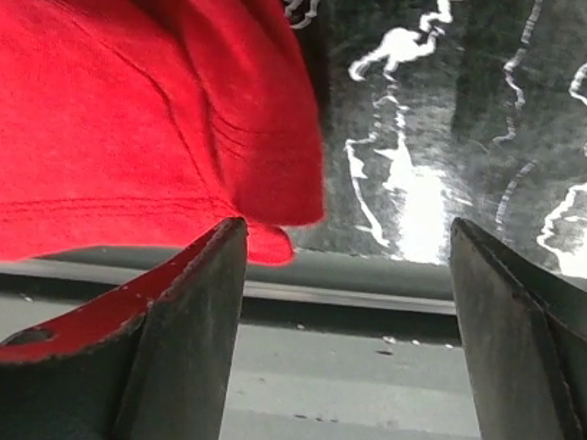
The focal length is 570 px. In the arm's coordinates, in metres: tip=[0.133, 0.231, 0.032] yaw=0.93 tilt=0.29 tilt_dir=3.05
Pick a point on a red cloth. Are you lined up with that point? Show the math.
Red cloth: pixel (98, 85)
Where the gripper would land: (359, 175)
Offset right in the image: about -0.071 m
Offset up in the image: about 0.031 m
Image right, in the arm's axes = (cos(yaw), sin(yaw)) = (cos(0.93), sin(0.93)) = (0.598, 0.802)
Image up, in the arm's axes = (-sin(yaw), cos(yaw)) = (-0.802, 0.598)
Move = offset right * image right + offset up * image up = -0.071 * (0.598, 0.802) + 0.031 * (-0.802, 0.598) = (-0.067, -0.038) m
Target = tip + move = (0.133, 0.231) + (-0.067, -0.038) = (0.066, 0.193) m
Length of the move = sqrt((-0.067)^2 + (-0.038)^2) = 0.077 m
Lined up (within 0.02 m)? 0.077 >= 0.02, so no
